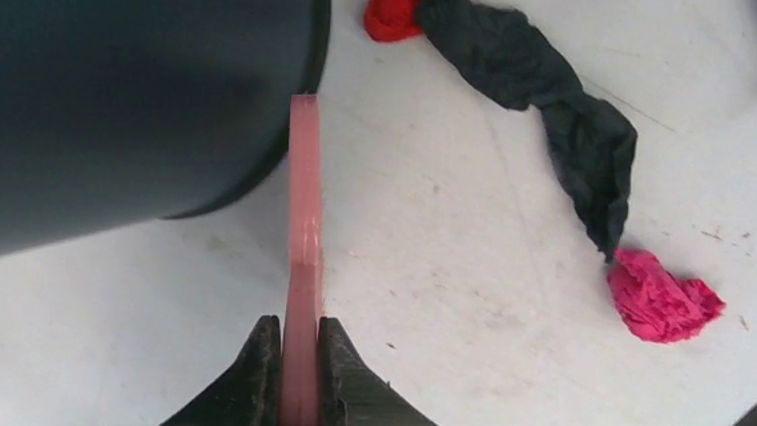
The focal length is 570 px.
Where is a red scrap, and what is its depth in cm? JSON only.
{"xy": [668, 305], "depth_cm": 23.6}
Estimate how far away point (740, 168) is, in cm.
22.8
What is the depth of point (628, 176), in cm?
24.2
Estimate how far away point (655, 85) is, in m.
0.23
